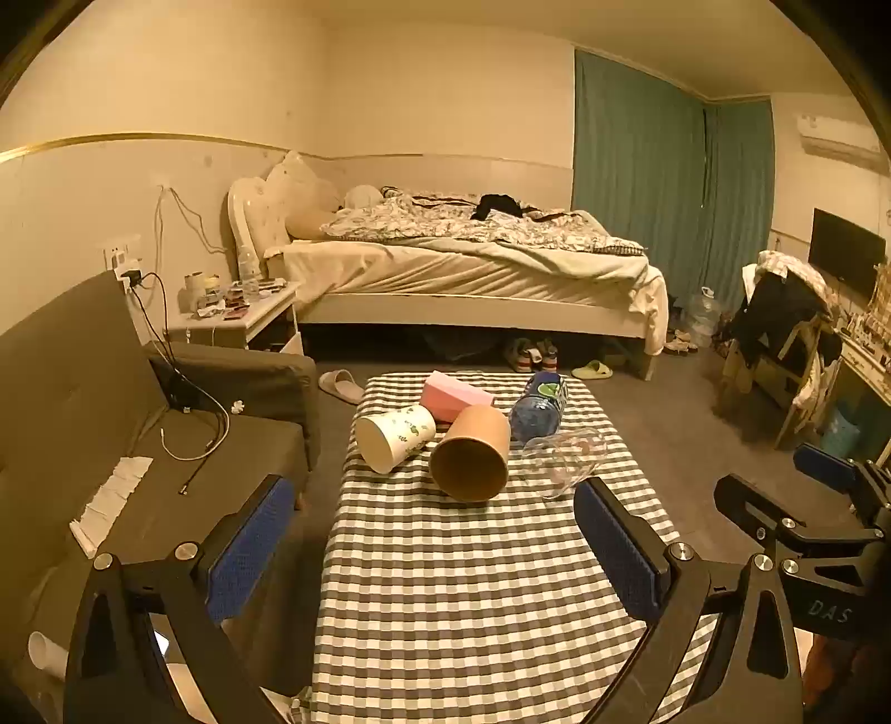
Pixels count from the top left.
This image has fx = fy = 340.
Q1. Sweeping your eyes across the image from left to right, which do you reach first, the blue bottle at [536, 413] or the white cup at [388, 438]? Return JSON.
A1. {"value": "the white cup"}

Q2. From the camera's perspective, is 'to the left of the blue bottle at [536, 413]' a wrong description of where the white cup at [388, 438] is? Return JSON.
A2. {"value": "no"}

